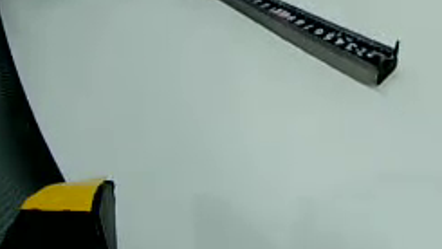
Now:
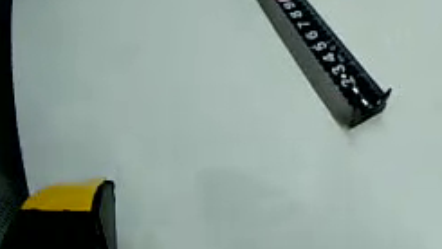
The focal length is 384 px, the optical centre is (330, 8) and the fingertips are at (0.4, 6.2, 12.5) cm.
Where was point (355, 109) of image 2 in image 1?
[378, 69]
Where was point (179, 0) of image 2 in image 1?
[190, 41]
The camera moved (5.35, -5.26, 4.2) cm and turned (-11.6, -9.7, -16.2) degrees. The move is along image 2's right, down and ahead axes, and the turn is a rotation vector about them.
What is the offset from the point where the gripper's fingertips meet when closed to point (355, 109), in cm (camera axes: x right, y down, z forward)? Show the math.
Same point in image 1: (378, 69)
Lens distortion: small
With the camera's turn undone = (378, 69) rotated by (11.6, 9.7, 16.2) degrees = (436, 13)
Shift in y = 13 - 109 = -96 px
Pixels from centre = 13 - 8 = 5 px
Depth = (focal length * move down - pixels from centre * move ahead) / shift = (384 * (-5.26) - 5 * 4.2) / (-96) = (-2019.84 - 21) / (-96) = -2040.84 / (-96) = 21.3 cm
Right of the camera = (x - centre x) * depth / focal length = (355 - 330) * 21.3 / 384 = 1.4 cm
Down from the camera = (y - centre y) * depth / focal length = (109 - 8) * 21.3 / 384 = 5.6 cm
Offset = (right, down, depth) - fingertips = (1.4, 5.6, 21.3) - (0.4, 6.2, 12.5) = (1.0, -0.6, 8.8) cm
Between the fingers? no
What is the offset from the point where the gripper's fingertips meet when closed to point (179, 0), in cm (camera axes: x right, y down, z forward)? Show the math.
Same point in image 1: (190, 41)
Lens distortion: small
With the camera's turn undone = (190, 41) rotated by (11.6, 9.7, 16.2) degrees = (265, -66)
Shift in x = 265 - 179 = 86 px
Pixels from centre = 265 - 330 = -65 px
Depth = (focal length * move right - pixels from centre * move ahead) / shift = (384 * 5.35 - (-65) * 4.2) / 86 = (2054.4 - (-273)) / 86 = 2327.4 / 86 = 27.1 cm
Right of the camera ~ -11.3 cm
Down from the camera ~ -0.5 cm
Offset = (right, down, depth) - fingertips = (-11.3, -0.5, 27.1) - (0.4, 6.2, 12.5) = (-11.7, -6.7, 14.6) cm
Between the fingers? no
